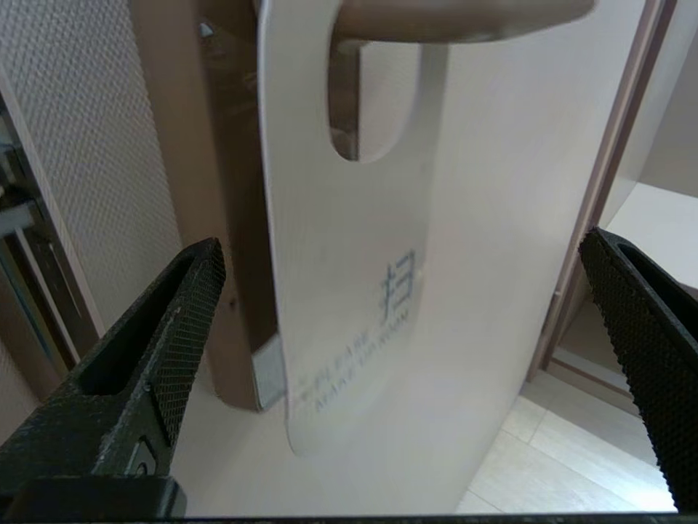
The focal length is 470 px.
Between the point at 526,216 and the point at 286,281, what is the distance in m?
0.516

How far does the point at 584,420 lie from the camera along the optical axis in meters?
1.147

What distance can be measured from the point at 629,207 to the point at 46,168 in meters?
1.354

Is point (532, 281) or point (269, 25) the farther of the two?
point (532, 281)

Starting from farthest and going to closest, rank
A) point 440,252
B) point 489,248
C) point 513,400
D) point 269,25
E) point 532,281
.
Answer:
point 513,400, point 532,281, point 489,248, point 440,252, point 269,25

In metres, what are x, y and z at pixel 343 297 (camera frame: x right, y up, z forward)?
(-0.001, -0.012, 0.165)

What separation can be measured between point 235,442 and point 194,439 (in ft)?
0.109

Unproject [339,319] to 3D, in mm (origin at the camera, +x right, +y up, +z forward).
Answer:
(-2, -20, 168)

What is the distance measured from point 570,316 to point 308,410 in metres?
1.184

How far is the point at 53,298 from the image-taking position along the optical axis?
144 mm

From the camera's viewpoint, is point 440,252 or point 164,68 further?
point 440,252

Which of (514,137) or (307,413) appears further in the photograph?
(514,137)

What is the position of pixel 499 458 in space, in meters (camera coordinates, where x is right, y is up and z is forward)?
(0.348, -0.449, 1.073)

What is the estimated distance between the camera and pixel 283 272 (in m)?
0.136

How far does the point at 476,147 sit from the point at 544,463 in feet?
3.102

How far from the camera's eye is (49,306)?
0.474 feet

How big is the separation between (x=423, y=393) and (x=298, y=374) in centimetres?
35.5

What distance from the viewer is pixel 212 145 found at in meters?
0.134

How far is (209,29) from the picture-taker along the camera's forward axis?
0.396 feet

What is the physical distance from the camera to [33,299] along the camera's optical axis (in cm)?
14.1

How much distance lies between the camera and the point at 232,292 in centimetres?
15.9

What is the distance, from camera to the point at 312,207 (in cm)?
13.7

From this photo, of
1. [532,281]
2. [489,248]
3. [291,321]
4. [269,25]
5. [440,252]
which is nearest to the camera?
[269,25]
